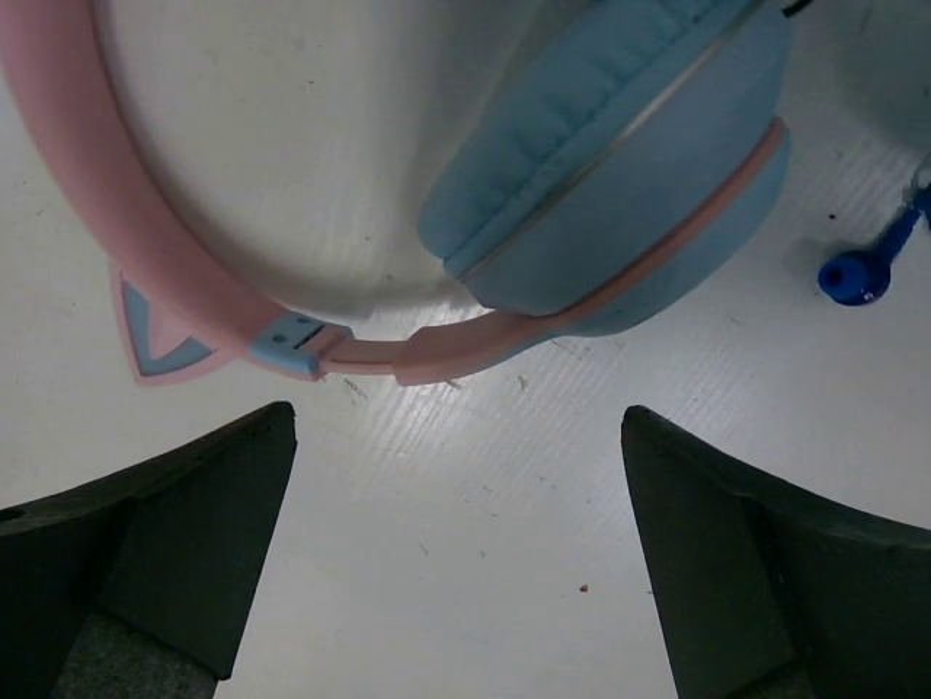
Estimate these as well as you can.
The side of the gripper that the pink headband at <50, 47> is on is the left.
Taken left-right from the claw, the headphones at <629, 160> is located 0.032 m right.
To center on the cat ear at <163, 353>, the arm must translate left.
Looking down the gripper's axis, the fingertips are behind the pink headband at <50, 47> by 0.087 m.
